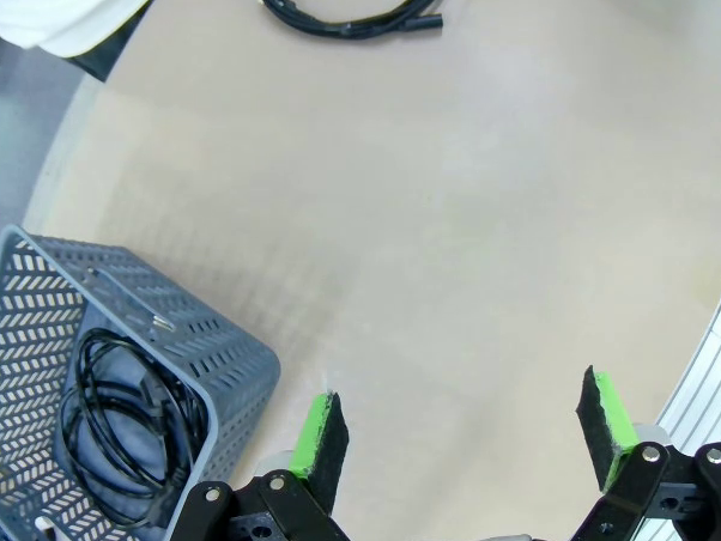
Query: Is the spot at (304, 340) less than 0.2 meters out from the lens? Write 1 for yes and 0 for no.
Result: 0
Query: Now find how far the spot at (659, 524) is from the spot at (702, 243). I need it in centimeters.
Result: Roughly 40.6 centimeters in a straight line.
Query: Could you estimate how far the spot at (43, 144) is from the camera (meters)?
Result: 1.541 meters or so.
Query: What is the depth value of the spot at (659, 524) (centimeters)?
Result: Approximately 40.9 centimeters.
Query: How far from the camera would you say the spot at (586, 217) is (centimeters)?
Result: About 29.2 centimeters from the camera.
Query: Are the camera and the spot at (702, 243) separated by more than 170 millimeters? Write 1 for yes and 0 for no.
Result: 1
